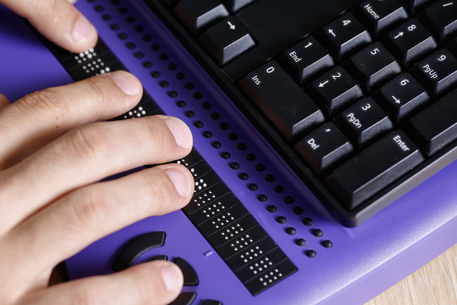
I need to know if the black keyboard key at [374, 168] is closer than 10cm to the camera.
No

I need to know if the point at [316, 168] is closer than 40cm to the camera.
Yes

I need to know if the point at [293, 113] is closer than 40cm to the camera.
Yes

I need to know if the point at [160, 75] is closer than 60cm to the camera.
Yes

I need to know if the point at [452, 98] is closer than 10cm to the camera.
No

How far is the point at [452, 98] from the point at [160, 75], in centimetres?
13.5cm or so.

